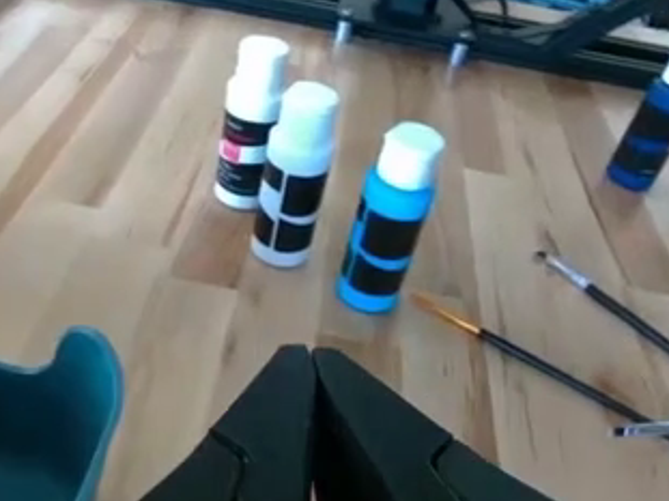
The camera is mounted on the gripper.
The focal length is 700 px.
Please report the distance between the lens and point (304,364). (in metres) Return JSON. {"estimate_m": 0.097}
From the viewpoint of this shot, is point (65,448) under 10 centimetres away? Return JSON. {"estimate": false}
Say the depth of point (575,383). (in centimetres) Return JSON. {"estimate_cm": 36.3}
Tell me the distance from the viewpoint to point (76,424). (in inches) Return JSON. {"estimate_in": 9.2}
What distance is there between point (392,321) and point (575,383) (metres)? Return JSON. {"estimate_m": 0.095}
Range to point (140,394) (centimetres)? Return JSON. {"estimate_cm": 30.3}
